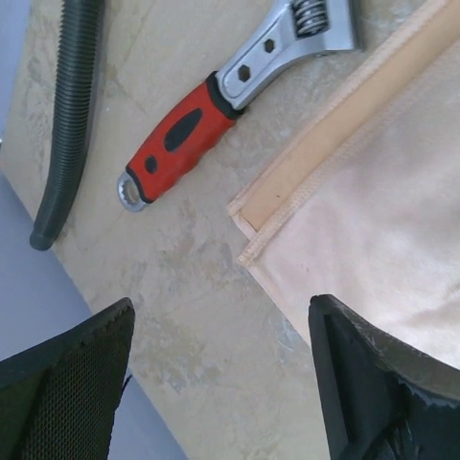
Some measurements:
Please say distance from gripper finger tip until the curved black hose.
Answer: 23.5 cm.
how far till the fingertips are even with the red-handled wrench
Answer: 11.7 cm.
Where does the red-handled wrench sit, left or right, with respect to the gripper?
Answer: Right.
